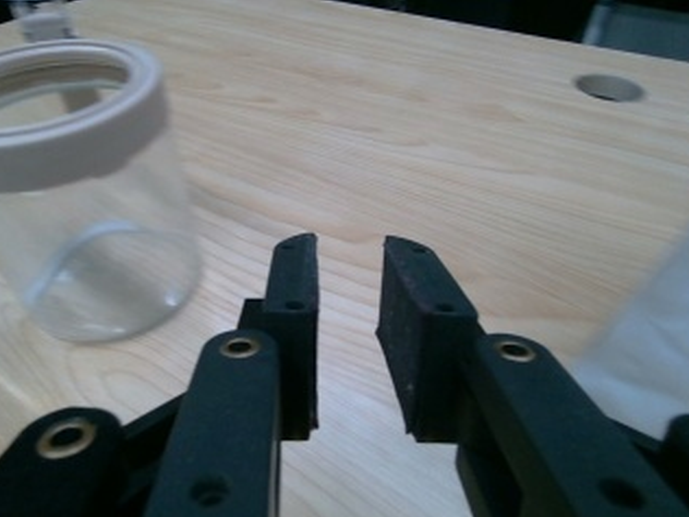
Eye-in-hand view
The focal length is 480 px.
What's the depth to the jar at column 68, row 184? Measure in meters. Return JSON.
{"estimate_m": 0.135}
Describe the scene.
A black two-fingered gripper reaches over a light wood-grain tabletop with its jaws open and empty. A clear jar with a pale rim stands on the left, and some whitish material lies at the right edge. A round hole is visible in the table toward the upper right.
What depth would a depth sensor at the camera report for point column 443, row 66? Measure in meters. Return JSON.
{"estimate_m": 0.395}
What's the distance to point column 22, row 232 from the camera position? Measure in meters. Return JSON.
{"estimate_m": 0.143}
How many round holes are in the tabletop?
One round hole.
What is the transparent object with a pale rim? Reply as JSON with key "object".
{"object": "jar"}
